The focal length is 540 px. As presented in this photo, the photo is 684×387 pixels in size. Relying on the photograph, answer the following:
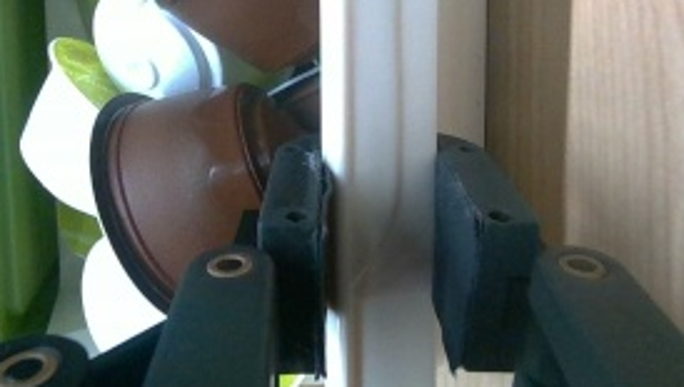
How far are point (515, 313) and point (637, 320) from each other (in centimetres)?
1.8

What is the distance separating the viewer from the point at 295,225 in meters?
0.072

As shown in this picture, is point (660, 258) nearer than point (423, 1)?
No

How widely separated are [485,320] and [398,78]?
38 millimetres

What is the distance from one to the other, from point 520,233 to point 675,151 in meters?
0.046

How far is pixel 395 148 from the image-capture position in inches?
3.40

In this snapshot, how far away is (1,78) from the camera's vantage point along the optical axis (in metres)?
0.150

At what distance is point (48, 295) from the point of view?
172mm

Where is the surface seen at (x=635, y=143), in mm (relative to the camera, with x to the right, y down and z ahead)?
(57, -10, 106)

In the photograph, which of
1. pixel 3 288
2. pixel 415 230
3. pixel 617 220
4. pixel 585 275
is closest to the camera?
pixel 585 275

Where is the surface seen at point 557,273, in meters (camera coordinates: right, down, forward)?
(0.027, 0.010, 0.069)

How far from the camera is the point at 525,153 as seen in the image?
135mm

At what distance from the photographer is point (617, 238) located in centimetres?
11.2

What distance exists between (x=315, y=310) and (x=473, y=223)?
25 millimetres

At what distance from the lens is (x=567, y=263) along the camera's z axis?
0.237ft

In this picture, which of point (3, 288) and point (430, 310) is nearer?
point (430, 310)

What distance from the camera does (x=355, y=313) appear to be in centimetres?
8.7
